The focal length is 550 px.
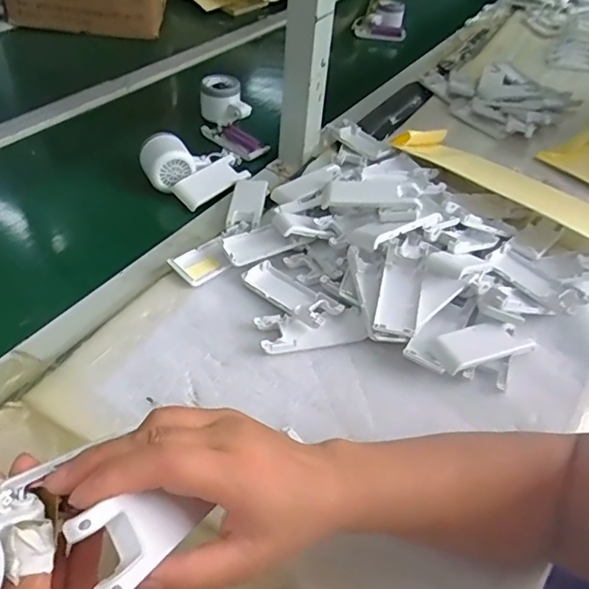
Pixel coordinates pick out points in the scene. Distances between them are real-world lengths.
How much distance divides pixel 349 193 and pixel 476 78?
0.552 meters

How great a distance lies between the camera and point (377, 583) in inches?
14.68

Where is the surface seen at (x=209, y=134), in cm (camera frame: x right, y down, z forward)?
(-12.2, -22.7, 78.1)

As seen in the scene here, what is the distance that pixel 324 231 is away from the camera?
57.4 centimetres

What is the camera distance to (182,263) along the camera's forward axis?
56.2cm

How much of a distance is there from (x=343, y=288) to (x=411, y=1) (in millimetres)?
1405

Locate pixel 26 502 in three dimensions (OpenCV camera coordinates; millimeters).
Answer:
(-119, 92, 243)

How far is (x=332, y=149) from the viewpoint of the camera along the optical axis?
762 mm

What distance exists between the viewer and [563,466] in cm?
36.5

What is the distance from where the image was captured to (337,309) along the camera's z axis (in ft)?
1.718

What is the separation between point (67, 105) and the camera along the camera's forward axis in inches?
32.01

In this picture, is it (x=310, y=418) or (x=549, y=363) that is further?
(x=549, y=363)

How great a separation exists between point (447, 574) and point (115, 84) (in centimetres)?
79.5

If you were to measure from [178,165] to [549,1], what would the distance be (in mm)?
1171

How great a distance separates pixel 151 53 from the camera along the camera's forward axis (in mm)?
1175

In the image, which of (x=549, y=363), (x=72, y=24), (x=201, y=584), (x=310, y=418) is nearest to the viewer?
(x=201, y=584)

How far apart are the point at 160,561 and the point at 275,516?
0.183 feet

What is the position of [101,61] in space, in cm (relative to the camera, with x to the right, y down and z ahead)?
(-38.0, -45.9, 108.0)

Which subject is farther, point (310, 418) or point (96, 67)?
point (96, 67)

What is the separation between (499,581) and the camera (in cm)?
38.2

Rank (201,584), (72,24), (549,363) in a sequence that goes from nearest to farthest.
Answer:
1. (201,584)
2. (549,363)
3. (72,24)

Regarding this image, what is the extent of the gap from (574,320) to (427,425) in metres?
0.192
